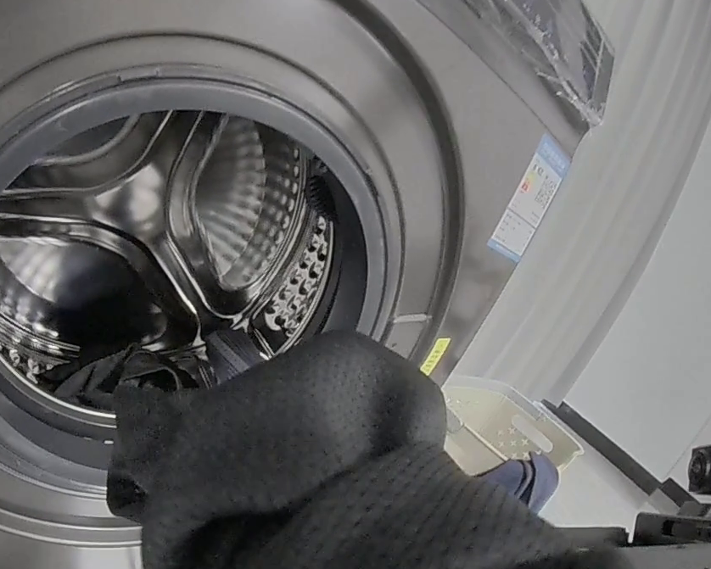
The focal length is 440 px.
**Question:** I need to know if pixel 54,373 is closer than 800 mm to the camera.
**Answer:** yes

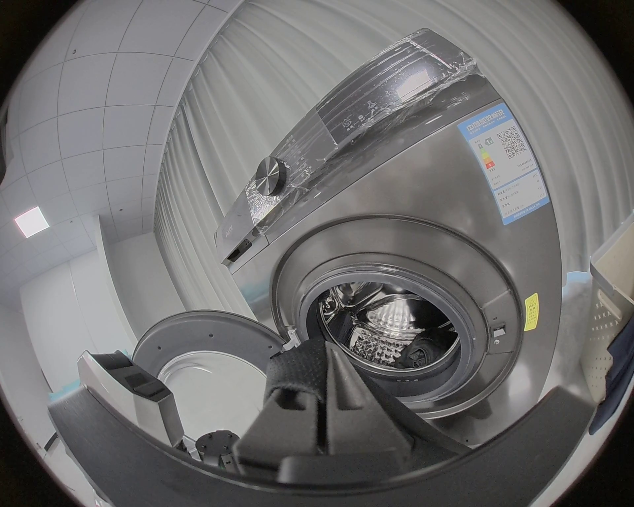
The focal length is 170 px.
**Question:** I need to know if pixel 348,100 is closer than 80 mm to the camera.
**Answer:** no

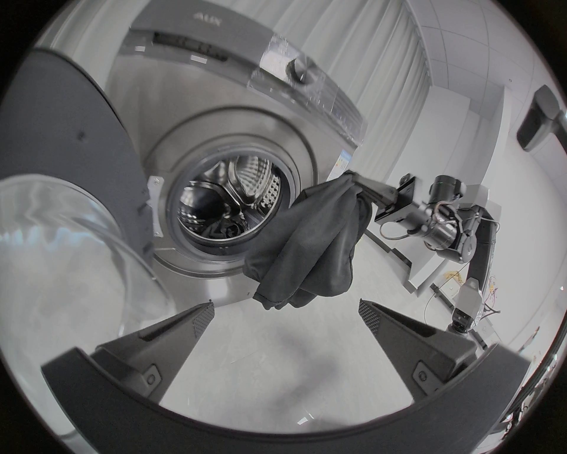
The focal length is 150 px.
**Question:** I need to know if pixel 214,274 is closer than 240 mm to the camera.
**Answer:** no

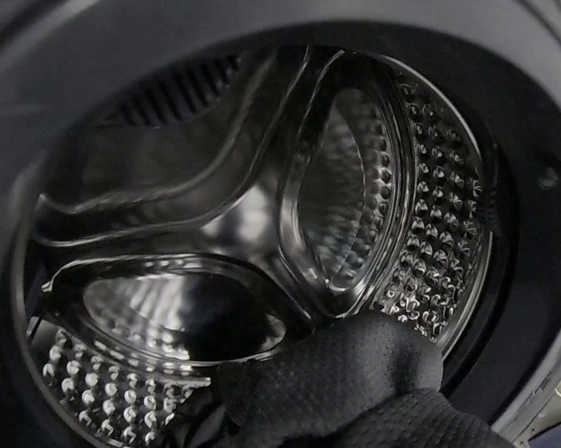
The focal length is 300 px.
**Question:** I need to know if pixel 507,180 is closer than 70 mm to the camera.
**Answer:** no

